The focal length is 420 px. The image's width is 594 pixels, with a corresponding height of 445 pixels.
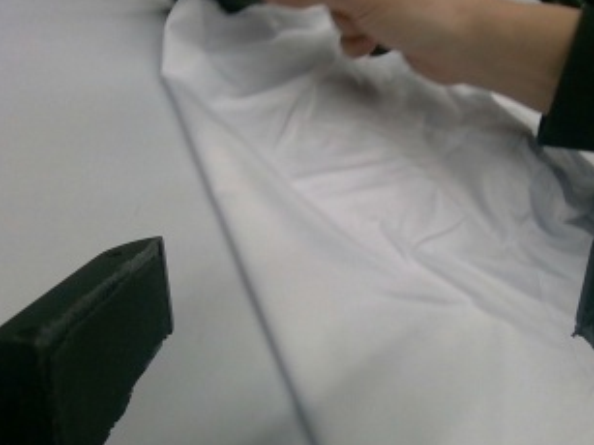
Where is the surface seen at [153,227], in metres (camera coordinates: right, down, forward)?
(-0.061, 0.002, 0.185)

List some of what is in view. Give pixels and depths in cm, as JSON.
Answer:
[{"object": "garment", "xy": [391, 244], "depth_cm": 20.6}]

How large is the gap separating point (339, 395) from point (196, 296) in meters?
0.067

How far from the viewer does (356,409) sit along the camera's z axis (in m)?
0.151

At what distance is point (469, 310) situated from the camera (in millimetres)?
190

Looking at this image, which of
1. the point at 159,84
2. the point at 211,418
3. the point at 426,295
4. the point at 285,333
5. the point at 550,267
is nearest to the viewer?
the point at 211,418

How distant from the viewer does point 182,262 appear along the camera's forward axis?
0.580 feet

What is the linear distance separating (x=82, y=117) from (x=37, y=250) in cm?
8.2

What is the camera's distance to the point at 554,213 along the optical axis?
23.6 centimetres

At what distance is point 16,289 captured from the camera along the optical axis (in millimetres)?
157

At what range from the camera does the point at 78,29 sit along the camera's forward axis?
268 mm

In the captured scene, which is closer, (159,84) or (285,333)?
(285,333)

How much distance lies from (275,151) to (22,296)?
132mm

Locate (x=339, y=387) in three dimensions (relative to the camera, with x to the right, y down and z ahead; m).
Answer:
(0.016, 0.062, 0.155)

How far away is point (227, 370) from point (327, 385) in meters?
0.037

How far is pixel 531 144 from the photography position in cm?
27.4

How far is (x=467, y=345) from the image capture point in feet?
0.580

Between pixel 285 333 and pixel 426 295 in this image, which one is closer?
pixel 285 333
